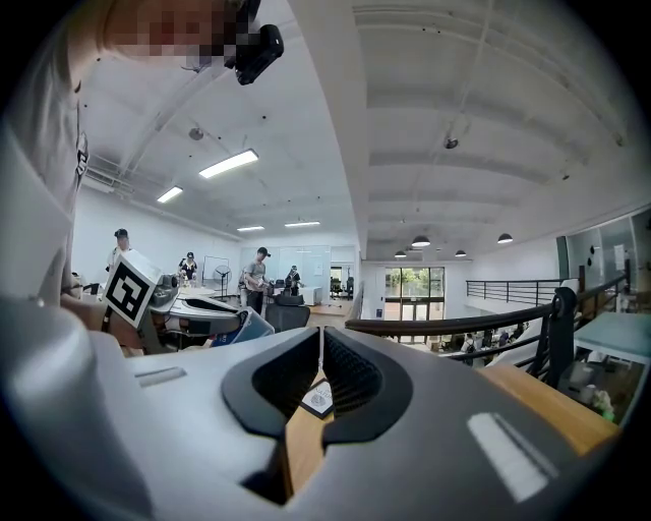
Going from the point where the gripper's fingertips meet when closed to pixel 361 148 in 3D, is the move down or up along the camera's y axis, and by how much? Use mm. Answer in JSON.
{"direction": "up", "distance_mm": 857}

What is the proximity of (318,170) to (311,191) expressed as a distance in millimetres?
1038

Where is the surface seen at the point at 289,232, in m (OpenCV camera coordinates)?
(-1.455, -0.967, 6.183)

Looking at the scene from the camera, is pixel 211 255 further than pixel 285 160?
Yes

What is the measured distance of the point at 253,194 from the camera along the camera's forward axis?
4.579 metres

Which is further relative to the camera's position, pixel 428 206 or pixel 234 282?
pixel 234 282

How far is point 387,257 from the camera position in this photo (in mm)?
7164

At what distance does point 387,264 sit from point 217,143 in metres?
7.526

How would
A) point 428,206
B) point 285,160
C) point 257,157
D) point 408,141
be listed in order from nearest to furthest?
point 257,157 < point 408,141 < point 285,160 < point 428,206

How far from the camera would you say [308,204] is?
517.9 centimetres

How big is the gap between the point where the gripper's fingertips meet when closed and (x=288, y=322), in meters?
1.692

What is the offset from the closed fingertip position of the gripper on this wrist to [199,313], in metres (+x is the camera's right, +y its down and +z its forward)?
(-0.162, 0.025, 0.060)

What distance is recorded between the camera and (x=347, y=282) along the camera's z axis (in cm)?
566.5

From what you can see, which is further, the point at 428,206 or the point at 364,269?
the point at 364,269

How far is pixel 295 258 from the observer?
5.967 m

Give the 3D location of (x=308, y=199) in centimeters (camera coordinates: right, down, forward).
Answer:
(-54.2, -189.1, 499.2)

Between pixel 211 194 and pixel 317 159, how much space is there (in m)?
3.955

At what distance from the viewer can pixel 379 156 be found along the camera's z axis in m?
2.838

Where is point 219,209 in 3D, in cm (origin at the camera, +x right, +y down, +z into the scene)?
(-435.2, -193.5, 547.9)

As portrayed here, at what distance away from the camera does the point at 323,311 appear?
206.4 centimetres

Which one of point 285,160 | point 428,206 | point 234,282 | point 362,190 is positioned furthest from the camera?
point 234,282

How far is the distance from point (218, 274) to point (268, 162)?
15.987 feet

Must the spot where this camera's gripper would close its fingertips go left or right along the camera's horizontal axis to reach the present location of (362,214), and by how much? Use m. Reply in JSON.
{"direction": "right", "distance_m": 0.584}

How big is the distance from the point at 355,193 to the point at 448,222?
17.920ft

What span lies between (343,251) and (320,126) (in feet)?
14.009

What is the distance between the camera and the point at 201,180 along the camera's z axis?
351.0 cm

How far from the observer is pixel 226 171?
3293 millimetres
